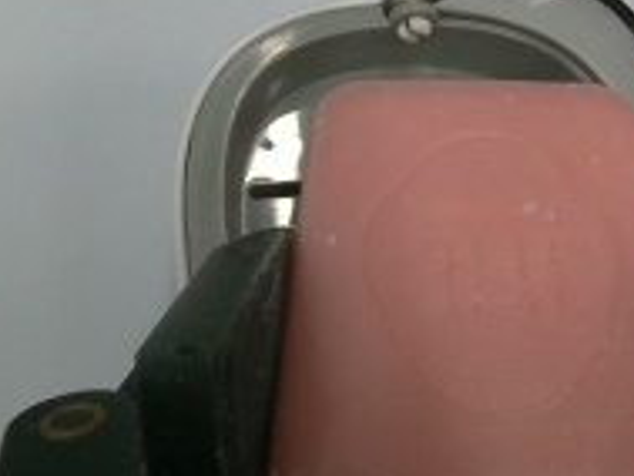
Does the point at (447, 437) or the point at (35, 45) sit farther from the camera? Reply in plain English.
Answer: The point at (35, 45), I'd say.
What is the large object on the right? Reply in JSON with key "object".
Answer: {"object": "bar of soap"}
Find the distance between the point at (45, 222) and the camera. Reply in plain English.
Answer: 17.6 cm from the camera.
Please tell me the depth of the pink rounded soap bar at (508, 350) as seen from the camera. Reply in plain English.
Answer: It's about 8.1 cm away.
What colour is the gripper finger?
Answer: Black
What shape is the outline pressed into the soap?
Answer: A rounded oval
